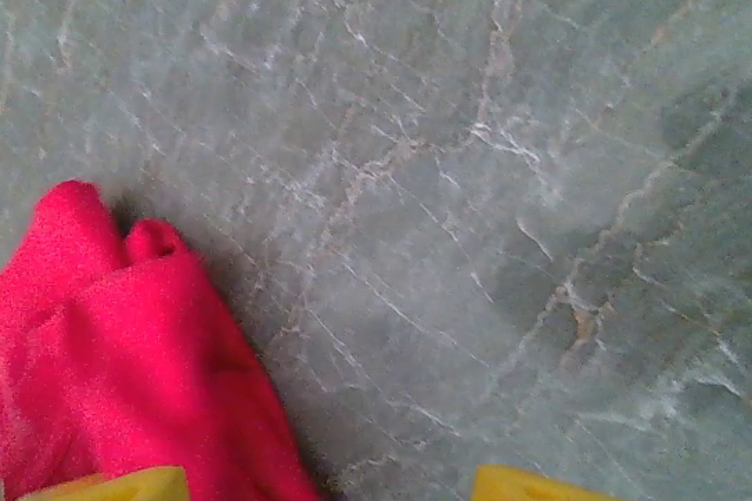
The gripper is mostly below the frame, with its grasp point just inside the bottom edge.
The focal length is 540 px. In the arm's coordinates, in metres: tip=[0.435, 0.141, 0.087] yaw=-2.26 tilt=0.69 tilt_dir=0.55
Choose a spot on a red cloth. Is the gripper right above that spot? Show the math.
Red cloth: pixel (117, 368)
Spot straight below the gripper: (480, 372)
Offset right in the image ~ -0.106 m
Offset up in the image ~ -0.012 m
Image right, in the arm's axes = (cos(yaw), sin(yaw)) = (cos(-2.26), sin(-2.26)) = (-0.636, -0.772)
Image up, in the arm's axes = (-sin(yaw), cos(yaw)) = (0.772, -0.636)
Move = offset right * image right + offset up * image up = -0.106 * (-0.636, -0.772) + (-0.012) * (0.772, -0.636) = (0.058, 0.089) m
Target = tip + move = (0.435, 0.141) + (0.058, 0.089) = (0.493, 0.230) m
Length of the move = sqrt(0.058**2 + 0.089**2) = 0.106 m
Lined up (within 0.02 m)? 0.106 >= 0.02, so no
